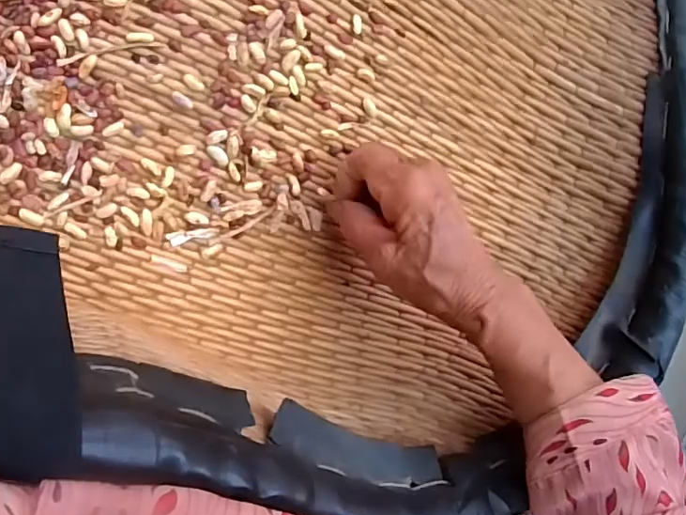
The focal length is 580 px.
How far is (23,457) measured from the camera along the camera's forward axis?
0.533 ft

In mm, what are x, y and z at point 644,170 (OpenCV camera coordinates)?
(236, -70, 398)

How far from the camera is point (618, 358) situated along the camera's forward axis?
0.359 meters

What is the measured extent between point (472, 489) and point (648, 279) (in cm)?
19.8

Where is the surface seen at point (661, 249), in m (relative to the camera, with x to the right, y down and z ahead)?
(0.236, -0.013, 0.375)

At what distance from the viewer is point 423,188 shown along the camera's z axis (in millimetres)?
303

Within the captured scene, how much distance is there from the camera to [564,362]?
0.974ft

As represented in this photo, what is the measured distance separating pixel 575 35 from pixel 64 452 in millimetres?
447

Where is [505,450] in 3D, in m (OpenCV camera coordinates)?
(0.110, 0.117, 0.347)

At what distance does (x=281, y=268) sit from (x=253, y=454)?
16.1 cm

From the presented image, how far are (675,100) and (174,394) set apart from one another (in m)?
0.414

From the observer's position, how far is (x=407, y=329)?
0.406 m

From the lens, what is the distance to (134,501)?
0.169 metres

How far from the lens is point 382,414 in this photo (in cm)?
37.3

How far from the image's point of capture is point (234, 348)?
13.88 inches

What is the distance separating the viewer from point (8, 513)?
0.141m
